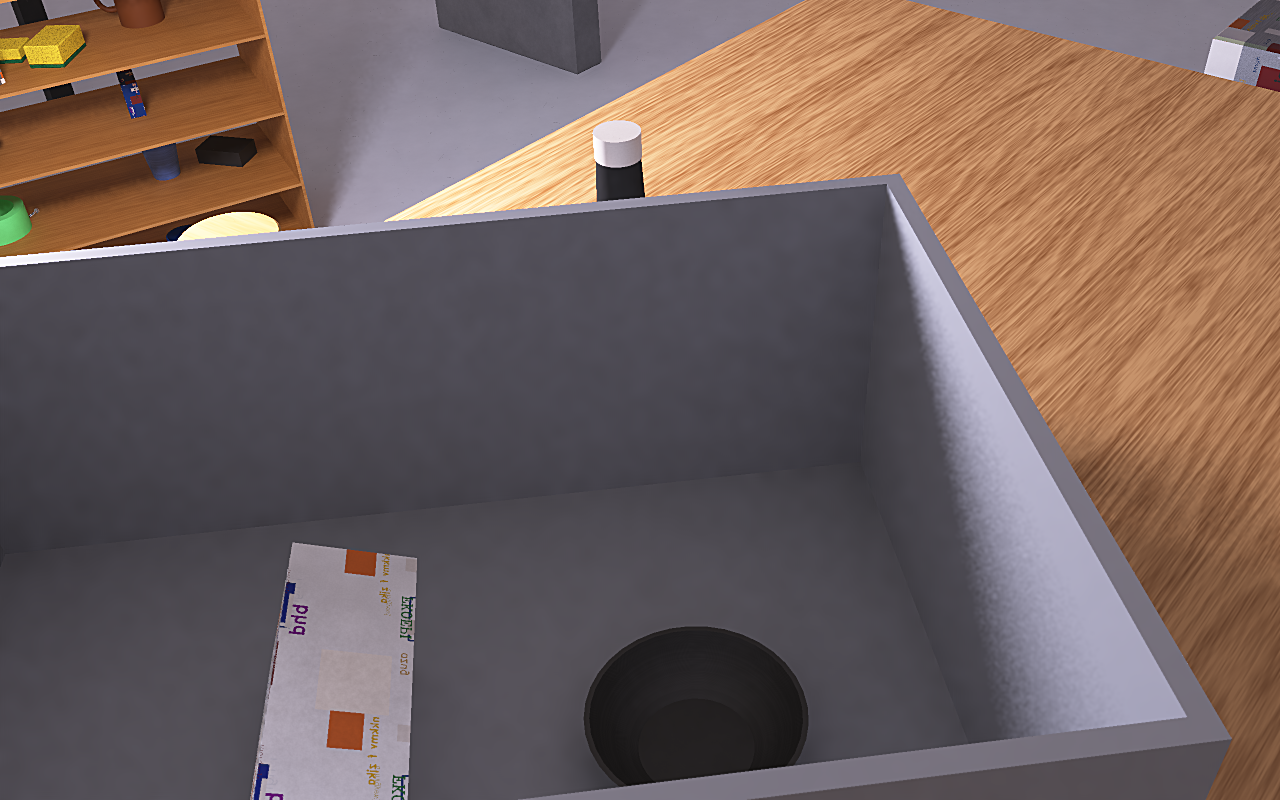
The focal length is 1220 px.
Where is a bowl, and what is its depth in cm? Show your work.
Pixel: (694, 708)
Endpoints: (584, 715), (801, 688)
Size in the image = √((801 - 584)² + (715 - 688)²) = 219 px
Actual size ≈ 11.8 cm
Depth = focal length × actual size / size in the image = 1220 × 11.8 / 219 = 65.7 cm
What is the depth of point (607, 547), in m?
0.793
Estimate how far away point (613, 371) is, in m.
0.774
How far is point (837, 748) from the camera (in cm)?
66.6
